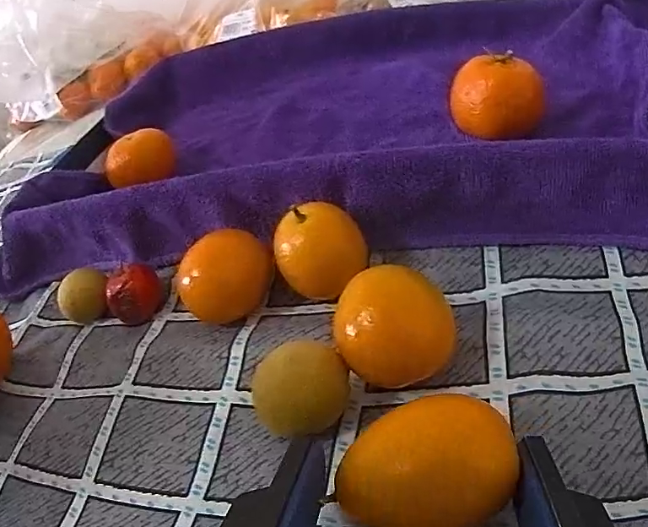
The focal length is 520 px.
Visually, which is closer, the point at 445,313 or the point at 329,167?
the point at 445,313

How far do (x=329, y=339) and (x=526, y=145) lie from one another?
0.293 ft

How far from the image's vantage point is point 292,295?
18.9 centimetres

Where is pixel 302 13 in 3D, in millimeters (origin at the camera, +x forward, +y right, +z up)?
(401, -25, 208)

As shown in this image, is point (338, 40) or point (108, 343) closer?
point (108, 343)

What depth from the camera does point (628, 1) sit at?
26.6 cm

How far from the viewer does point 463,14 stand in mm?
308

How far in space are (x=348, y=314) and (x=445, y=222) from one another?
0.195 feet

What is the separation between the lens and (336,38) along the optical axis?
339mm

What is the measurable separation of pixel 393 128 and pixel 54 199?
0.188m

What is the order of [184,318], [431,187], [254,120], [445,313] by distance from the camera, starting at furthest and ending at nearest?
[254,120] > [184,318] > [431,187] > [445,313]

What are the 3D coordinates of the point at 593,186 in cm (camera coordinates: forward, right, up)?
(15.2, 8.7, 2.7)

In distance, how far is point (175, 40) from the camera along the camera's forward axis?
0.482 m

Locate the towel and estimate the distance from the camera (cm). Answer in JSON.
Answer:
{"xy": [374, 94], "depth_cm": 29.0}

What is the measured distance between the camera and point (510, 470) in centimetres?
9.6

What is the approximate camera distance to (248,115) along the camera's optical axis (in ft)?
1.046

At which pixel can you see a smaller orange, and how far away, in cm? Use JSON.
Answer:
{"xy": [429, 468], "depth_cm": 9.6}

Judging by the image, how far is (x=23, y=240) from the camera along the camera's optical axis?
0.236 metres

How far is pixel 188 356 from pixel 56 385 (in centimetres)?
6.4
